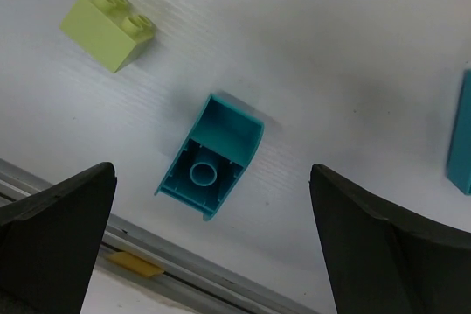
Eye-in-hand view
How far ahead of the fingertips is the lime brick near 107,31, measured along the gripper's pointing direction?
roughly 4.9 cm
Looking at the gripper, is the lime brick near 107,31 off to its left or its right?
left
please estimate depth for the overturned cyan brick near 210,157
roughly 17.5 cm
